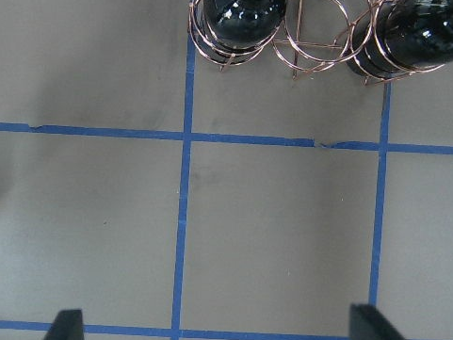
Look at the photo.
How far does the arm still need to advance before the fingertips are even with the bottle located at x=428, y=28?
204 millimeters
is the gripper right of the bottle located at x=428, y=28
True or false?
false
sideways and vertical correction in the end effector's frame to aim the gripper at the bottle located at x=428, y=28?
188 millimeters right, 143 millimeters up
